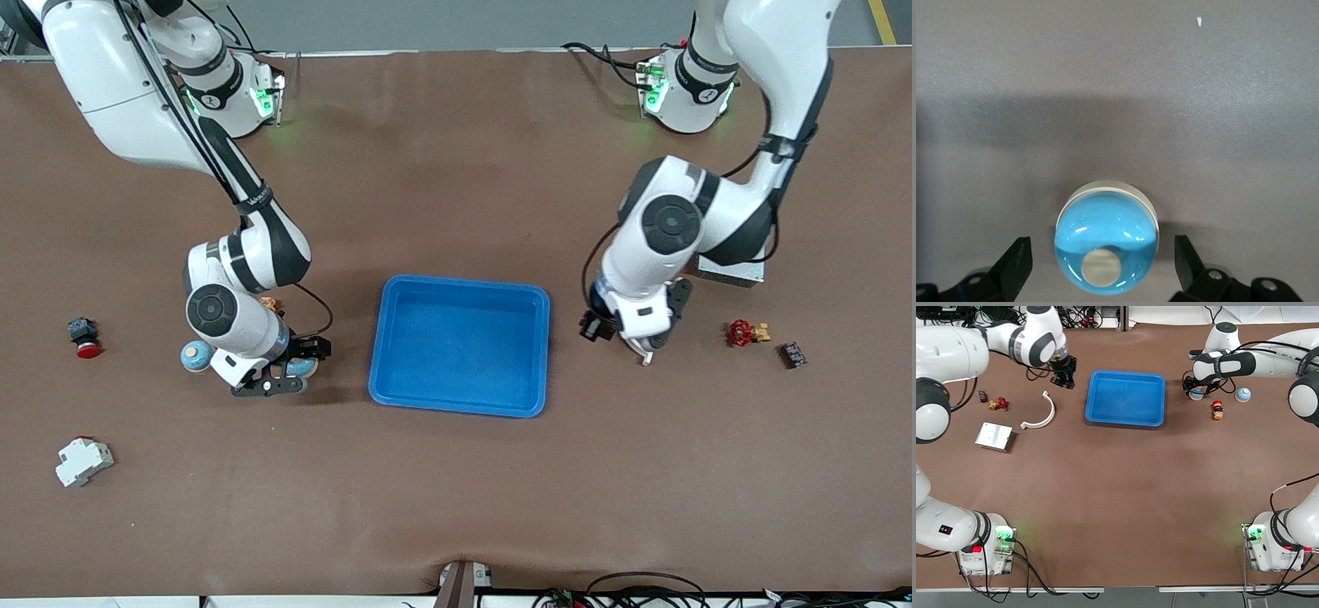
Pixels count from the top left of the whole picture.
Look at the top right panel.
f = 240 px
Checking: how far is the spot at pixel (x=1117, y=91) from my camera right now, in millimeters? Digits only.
142
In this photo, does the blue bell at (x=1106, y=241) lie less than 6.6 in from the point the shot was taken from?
Yes.
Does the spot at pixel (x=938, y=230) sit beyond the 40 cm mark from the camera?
No.
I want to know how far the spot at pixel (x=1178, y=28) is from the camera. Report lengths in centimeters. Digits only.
13.5
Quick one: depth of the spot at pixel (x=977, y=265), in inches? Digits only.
6.6
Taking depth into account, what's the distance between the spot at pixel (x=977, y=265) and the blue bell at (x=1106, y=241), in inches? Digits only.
4.4
